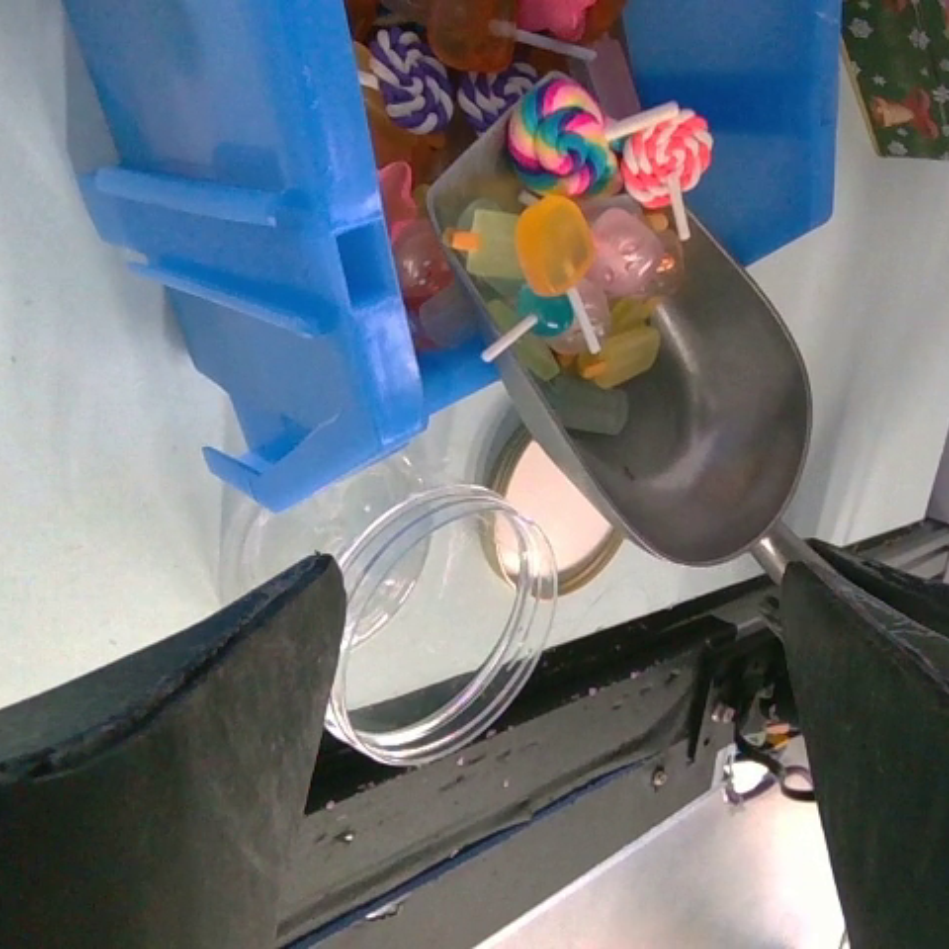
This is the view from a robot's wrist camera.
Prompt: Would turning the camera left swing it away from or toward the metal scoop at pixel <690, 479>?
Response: away from

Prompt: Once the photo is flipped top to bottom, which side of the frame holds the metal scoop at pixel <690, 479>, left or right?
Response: right

